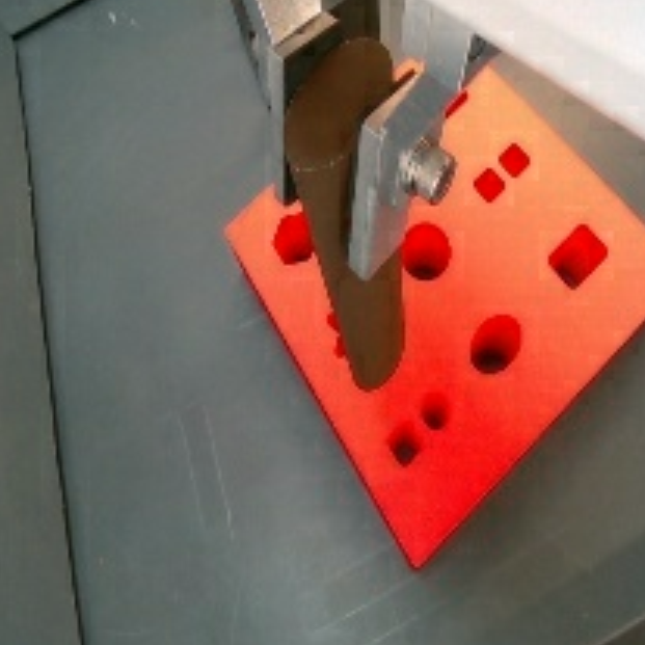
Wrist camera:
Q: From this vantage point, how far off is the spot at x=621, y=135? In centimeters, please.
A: 40.9 centimeters.
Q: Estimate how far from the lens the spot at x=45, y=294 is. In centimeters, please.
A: 44.5 centimeters.
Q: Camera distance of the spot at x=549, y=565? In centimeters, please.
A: 32.6 centimeters.
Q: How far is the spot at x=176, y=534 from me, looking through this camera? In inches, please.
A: 14.4 inches.
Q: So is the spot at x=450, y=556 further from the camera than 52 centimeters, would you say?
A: No.
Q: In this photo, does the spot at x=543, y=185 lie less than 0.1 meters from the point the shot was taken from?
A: No.
